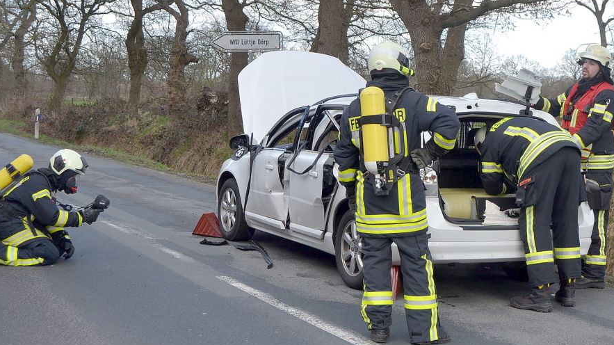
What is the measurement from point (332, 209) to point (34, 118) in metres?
26.3

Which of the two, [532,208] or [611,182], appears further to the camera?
[611,182]

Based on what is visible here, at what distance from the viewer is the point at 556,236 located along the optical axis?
5680mm

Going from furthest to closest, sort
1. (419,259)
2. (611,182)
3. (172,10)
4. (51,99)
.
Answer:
(51,99)
(172,10)
(611,182)
(419,259)

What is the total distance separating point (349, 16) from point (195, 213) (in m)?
10.6

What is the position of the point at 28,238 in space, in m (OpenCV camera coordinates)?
(-2.74, 0.65, 6.70)

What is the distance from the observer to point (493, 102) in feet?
19.8

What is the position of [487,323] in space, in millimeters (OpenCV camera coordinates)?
(1393, 1165, 5236)

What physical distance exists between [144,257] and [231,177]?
165 centimetres

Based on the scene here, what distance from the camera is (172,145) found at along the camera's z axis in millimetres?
20899

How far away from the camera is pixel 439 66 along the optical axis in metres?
12.1

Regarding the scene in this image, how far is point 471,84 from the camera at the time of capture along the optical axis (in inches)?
786

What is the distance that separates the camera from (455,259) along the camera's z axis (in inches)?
214

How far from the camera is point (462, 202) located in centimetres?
608

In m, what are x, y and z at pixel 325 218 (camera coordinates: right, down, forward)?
(0.17, 0.43, 6.45)

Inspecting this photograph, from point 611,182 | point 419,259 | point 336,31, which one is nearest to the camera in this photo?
point 419,259

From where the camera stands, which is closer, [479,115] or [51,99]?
[479,115]

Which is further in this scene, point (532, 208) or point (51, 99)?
point (51, 99)

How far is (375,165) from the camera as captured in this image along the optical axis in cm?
459

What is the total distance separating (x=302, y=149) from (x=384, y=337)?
274 cm

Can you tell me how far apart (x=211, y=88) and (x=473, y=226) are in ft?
59.0

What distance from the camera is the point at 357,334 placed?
193 inches

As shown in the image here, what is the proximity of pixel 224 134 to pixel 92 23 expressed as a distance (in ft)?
52.8
